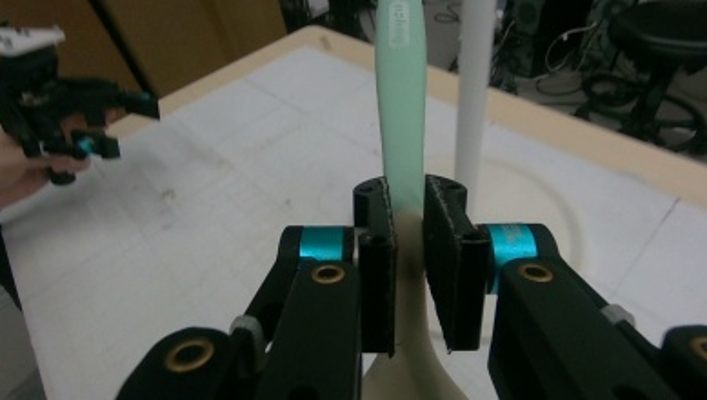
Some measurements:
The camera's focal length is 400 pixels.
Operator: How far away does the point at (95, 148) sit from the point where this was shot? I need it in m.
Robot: 0.362 meters
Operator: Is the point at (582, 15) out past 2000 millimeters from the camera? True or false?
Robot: false
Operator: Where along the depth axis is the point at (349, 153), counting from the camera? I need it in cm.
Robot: 47.4 centimeters
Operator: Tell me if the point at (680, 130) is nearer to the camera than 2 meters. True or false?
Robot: true
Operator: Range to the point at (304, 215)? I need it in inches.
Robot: 16.4 inches
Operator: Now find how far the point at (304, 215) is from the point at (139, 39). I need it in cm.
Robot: 163.3 centimeters
